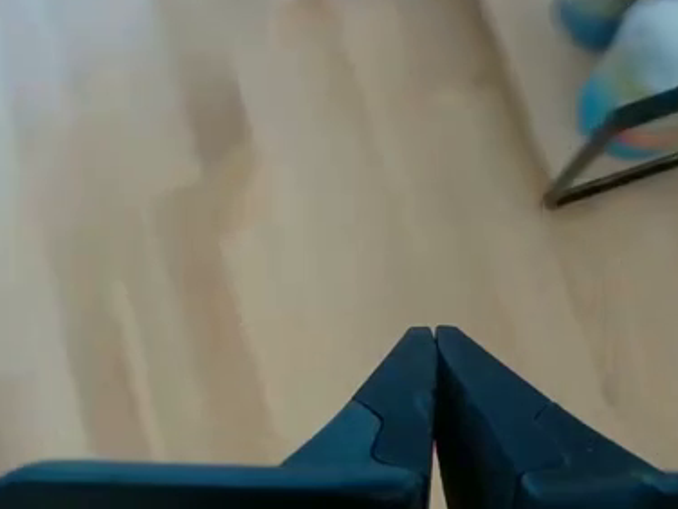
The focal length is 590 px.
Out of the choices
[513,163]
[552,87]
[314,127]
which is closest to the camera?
[552,87]

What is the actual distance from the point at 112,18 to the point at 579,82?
0.382 m

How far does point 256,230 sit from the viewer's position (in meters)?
0.456

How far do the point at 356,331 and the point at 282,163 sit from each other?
14.3 centimetres

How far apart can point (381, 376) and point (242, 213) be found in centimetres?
39.0

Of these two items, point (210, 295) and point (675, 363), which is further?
point (210, 295)

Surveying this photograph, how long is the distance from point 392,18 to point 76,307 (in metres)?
0.339

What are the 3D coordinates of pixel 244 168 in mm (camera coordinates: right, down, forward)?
(-74, -67, 465)

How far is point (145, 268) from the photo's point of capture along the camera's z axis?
0.467m

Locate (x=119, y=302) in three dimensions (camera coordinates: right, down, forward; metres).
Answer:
(-0.170, 0.037, 0.467)

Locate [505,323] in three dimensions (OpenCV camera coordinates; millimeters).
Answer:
(121, 50, 417)

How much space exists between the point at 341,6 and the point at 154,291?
271mm

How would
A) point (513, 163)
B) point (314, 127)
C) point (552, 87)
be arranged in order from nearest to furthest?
point (552, 87)
point (513, 163)
point (314, 127)

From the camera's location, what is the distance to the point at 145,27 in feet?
1.625

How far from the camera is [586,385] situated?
1.319ft

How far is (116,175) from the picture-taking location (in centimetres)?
48.1

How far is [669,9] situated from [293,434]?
359 millimetres

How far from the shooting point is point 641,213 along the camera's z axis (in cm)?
41.1

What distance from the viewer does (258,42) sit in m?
0.477

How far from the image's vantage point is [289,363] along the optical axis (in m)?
0.439

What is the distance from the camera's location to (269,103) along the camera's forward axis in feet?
1.536

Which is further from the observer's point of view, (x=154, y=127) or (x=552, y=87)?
(x=154, y=127)
